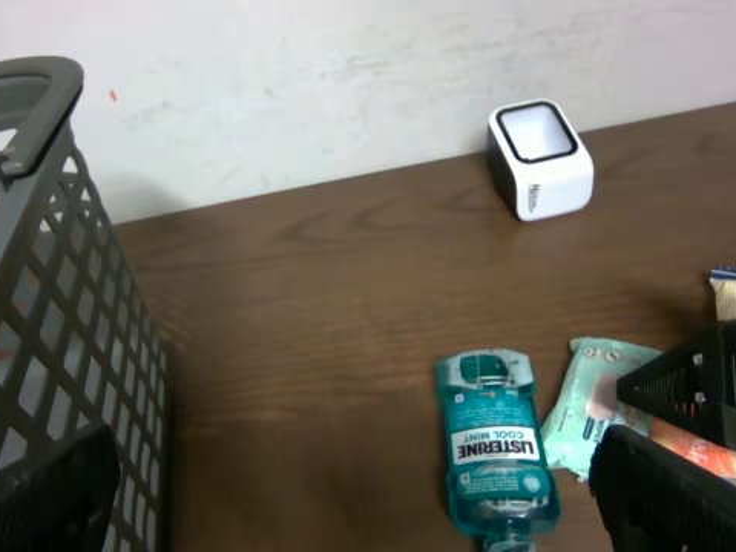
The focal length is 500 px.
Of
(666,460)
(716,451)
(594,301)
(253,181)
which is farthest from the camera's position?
(253,181)

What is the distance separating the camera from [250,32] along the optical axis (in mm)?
541

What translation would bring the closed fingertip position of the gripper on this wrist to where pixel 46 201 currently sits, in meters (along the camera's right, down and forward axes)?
(-0.145, -0.068, 0.130)

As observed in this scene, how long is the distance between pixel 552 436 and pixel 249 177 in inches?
18.90

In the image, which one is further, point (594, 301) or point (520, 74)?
point (520, 74)

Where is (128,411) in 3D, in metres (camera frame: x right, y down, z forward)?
(-0.153, 0.086, 0.310)

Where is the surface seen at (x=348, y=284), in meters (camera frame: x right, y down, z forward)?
(-0.021, 0.009, 0.529)

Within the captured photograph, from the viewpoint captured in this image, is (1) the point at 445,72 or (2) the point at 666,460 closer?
(2) the point at 666,460

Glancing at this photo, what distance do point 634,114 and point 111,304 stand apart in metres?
0.686

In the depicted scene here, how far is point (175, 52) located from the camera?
0.541 metres

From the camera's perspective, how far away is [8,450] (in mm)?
195

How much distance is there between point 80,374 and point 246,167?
43.5 centimetres

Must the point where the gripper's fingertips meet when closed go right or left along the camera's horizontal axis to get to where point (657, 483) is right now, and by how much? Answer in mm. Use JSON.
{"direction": "right", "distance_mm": 48}

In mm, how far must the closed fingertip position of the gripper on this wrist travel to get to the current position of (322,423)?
334

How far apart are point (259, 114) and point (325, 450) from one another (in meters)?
0.406

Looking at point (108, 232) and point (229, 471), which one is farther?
point (229, 471)

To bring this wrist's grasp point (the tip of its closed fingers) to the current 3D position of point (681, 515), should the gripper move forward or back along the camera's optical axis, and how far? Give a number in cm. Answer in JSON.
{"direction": "back", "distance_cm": 2.3}

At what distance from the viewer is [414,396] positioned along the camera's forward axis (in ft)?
1.388

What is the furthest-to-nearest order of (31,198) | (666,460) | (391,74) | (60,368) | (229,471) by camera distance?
(391,74), (229,471), (60,368), (31,198), (666,460)

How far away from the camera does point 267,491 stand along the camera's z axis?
1.239ft

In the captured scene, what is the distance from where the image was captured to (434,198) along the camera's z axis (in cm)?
61.7

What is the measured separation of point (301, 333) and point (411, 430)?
149 mm

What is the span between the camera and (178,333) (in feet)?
1.667

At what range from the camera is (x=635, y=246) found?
0.520m

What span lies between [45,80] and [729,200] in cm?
64.6

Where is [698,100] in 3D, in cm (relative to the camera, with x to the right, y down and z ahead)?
(44.8, -23.9, 68.6)

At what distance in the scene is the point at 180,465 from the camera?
40.2 cm
